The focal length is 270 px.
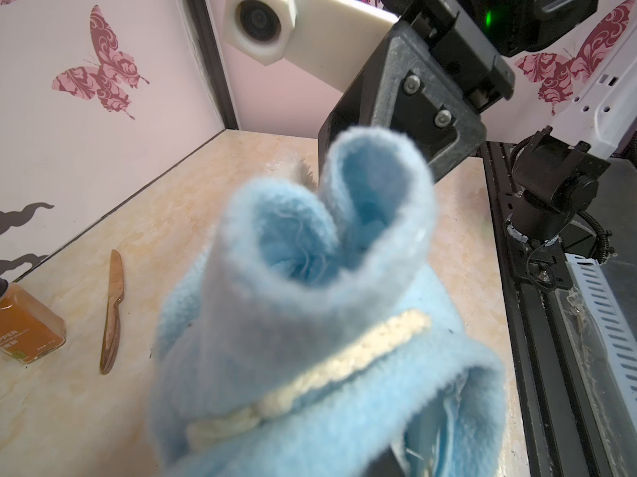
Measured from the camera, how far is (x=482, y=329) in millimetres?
323

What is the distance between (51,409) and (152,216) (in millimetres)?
312

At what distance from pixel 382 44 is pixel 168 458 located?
15.2 centimetres

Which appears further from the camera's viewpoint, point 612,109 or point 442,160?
point 612,109

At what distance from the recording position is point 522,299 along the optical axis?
0.344m

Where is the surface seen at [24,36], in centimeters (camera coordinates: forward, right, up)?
(43.7, -47.0, 30.3)

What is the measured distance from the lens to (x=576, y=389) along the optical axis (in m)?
0.269

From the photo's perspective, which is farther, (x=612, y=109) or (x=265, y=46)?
(x=612, y=109)

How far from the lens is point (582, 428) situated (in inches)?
9.83

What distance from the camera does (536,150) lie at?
32.8 cm

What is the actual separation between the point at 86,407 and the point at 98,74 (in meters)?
0.565

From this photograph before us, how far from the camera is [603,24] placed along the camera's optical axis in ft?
1.447

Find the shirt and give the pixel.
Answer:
(296,330)

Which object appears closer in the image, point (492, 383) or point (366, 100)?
point (492, 383)

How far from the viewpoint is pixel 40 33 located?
0.454 metres

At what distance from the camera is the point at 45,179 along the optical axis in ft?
1.620

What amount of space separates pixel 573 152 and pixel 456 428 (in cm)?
36.3

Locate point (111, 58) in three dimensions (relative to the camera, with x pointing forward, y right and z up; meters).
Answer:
(0.556, -0.426, 0.349)
